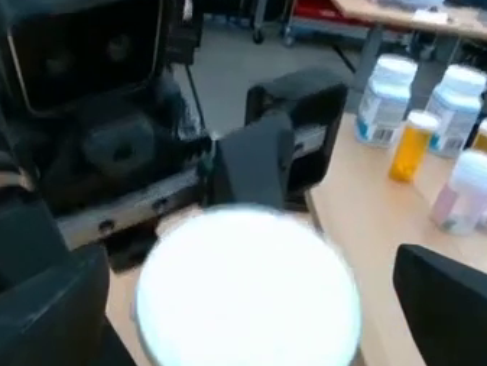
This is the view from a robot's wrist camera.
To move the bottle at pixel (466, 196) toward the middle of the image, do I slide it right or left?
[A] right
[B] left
[B]
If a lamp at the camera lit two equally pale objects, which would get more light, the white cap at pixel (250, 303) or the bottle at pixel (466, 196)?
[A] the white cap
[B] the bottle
[A]
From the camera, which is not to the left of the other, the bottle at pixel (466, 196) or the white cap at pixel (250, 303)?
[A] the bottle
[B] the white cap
[A]
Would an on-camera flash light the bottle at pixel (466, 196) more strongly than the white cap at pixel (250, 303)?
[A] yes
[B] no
[B]
